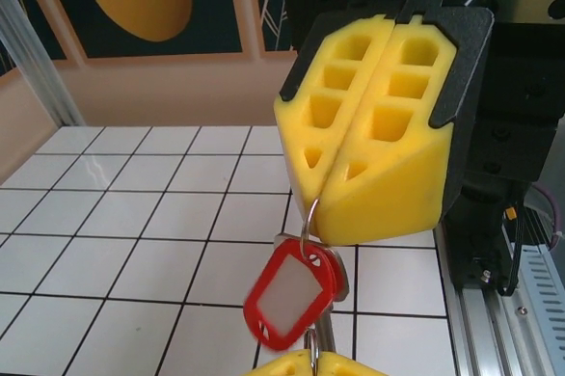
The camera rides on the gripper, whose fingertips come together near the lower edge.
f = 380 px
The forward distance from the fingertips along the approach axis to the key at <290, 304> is 14mm.
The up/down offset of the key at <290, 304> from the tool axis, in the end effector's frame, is 10mm up.
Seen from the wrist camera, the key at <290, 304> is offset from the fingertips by 6mm left.
